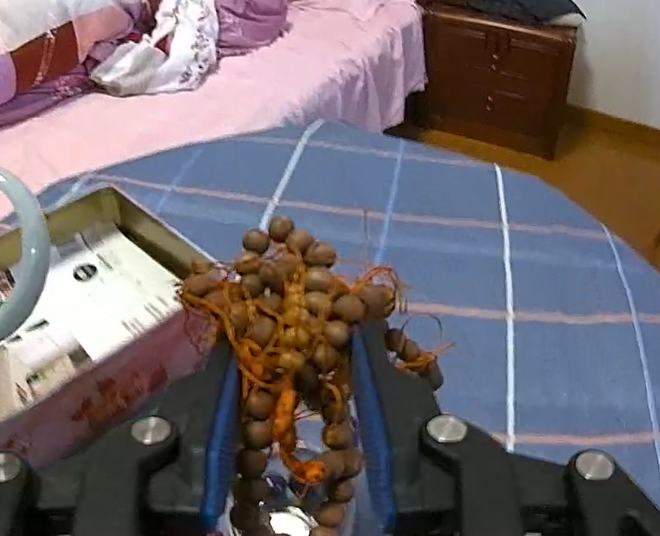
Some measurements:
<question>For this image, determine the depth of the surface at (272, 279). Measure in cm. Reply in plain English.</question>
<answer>The surface at (272, 279) appears at a camera distance of 11.7 cm.</answer>
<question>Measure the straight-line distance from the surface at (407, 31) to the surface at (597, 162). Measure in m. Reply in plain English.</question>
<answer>The 3D distance between the surface at (407, 31) and the surface at (597, 162) comes to 0.845 m.</answer>
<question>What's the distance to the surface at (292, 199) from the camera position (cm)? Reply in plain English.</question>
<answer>In camera coordinates, the surface at (292, 199) has a depth of 39.0 cm.</answer>
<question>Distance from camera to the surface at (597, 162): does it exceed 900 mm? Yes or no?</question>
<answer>Yes.</answer>
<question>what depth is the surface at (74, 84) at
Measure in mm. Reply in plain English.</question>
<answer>The surface at (74, 84) is at a depth of 929 mm.</answer>
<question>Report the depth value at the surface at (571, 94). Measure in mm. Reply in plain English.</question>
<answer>The distance between the lens and the surface at (571, 94) is 1769 mm.</answer>
